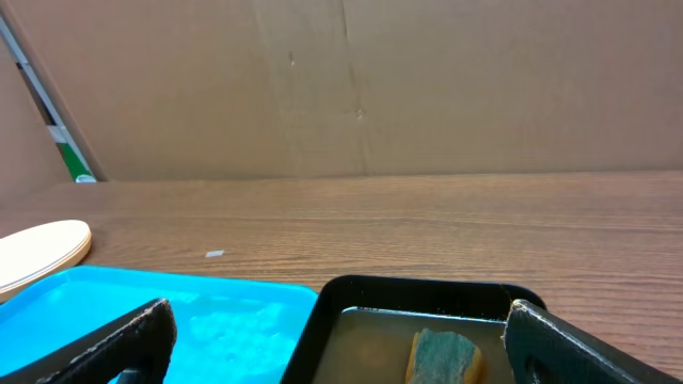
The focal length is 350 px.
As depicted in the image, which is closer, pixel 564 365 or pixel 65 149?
pixel 564 365

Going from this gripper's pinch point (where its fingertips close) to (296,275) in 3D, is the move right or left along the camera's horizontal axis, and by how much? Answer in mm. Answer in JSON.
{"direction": "left", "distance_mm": 51}

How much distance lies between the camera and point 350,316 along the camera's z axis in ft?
1.108

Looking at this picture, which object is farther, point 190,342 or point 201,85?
point 201,85

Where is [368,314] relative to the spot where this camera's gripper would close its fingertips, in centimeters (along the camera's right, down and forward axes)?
(3.0, 8.6, 24.3)

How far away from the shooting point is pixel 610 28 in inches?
17.91

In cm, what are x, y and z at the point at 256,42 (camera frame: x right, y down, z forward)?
(-14.2, -25.8, 59.8)

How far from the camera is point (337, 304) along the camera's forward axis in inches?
13.30

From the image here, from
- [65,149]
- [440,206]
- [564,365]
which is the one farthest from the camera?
[65,149]

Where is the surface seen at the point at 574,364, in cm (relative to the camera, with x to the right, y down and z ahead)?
(4.7, 3.4, 6.8)

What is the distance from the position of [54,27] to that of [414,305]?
89.5 centimetres

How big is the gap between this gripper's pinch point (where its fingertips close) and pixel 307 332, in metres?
0.213

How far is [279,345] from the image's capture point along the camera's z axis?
1.057ft

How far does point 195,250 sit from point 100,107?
51.8 cm

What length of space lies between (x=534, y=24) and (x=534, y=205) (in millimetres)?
252

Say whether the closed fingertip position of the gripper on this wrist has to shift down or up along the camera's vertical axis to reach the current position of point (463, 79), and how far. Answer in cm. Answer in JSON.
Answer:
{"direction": "up", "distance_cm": 20.7}

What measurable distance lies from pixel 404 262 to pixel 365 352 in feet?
0.444

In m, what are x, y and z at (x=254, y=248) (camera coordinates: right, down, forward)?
(-0.119, 0.081, 0.490)

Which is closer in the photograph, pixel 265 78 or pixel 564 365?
pixel 564 365

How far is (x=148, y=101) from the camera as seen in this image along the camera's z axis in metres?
0.734

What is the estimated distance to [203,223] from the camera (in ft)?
1.924

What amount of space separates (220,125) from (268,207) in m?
0.226

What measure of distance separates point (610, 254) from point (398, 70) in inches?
14.84

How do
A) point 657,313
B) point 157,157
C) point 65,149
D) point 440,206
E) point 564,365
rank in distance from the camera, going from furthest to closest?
point 65,149, point 157,157, point 440,206, point 657,313, point 564,365

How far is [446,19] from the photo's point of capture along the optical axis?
1.651ft

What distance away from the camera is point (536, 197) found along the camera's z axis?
49.8 centimetres

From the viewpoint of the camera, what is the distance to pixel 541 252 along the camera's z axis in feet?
1.270
